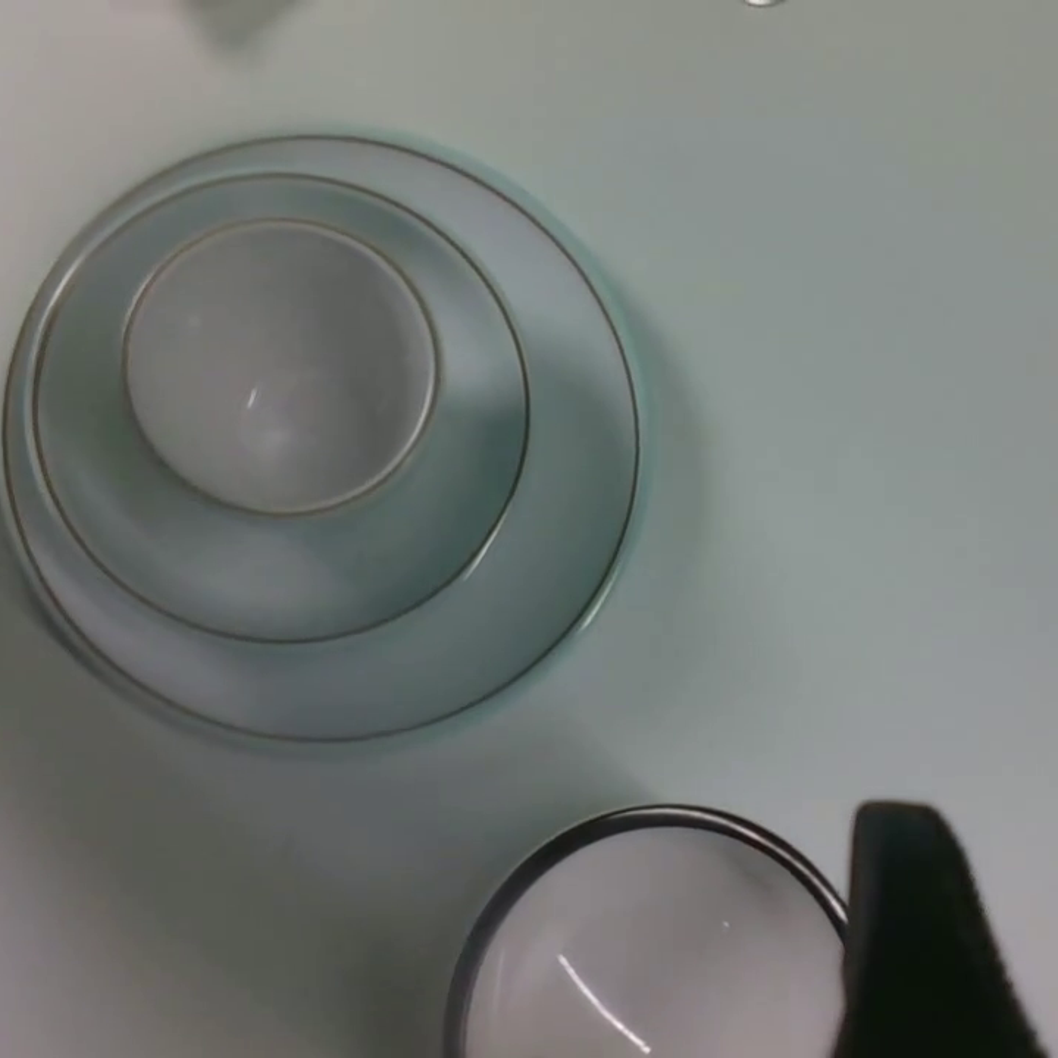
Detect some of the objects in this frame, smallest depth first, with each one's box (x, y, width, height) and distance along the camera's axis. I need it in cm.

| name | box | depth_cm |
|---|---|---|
| gray plate | [29, 176, 500, 466] | 34.9 |
| white bowl | [445, 807, 400, 251] | 37.2 |

